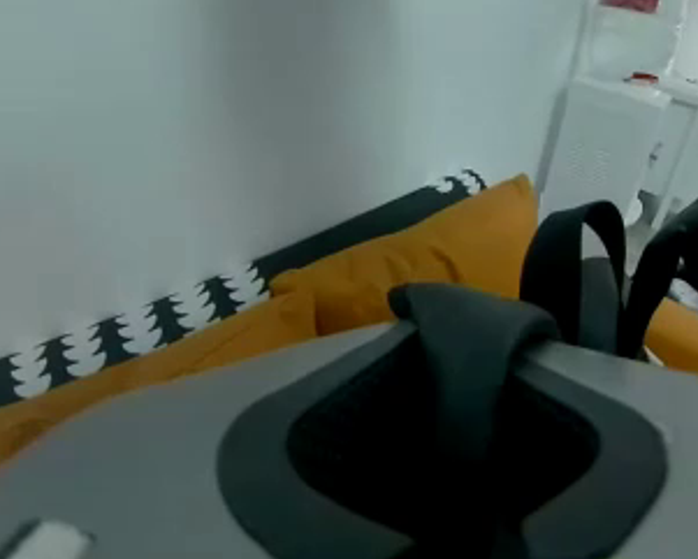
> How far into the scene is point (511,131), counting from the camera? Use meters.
0.728
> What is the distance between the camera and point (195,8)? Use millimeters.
267
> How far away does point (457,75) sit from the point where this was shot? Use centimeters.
52.0
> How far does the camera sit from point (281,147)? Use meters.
0.419
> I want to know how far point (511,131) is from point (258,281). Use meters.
0.668
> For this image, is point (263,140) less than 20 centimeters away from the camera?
no
